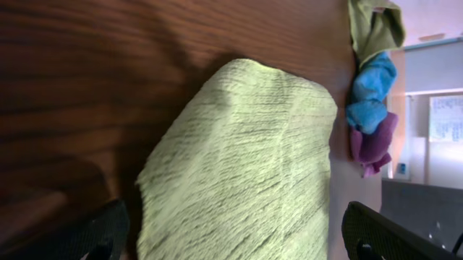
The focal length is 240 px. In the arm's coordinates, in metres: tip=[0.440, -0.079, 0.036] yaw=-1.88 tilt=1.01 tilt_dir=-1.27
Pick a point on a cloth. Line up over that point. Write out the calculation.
Cloth: at (246, 159)
Going straight down, the gripper lands at: (171, 199)
Offset right in the image: about 0.068 m
Offset up in the image: about 0.017 m
Image right, in the arm's axes = (cos(yaw), sin(yaw)) = (cos(-1.88), sin(-1.88)) = (-0.304, -0.953)
Image up, in the arm's axes = (-sin(yaw), cos(yaw)) = (0.953, -0.304)
Move = offset right * image right + offset up * image up = 0.068 * (-0.304, -0.953) + 0.017 * (0.953, -0.304) = (-0.004, -0.070) m
Target = tip + move = (0.440, -0.079) + (-0.004, -0.070) = (0.436, -0.149) m
Length of the move = sqrt((-0.004)^2 + (-0.070)^2) = 0.070 m
Lined up to begin with (within 0.02 m)? 0.070 >= 0.02, so no
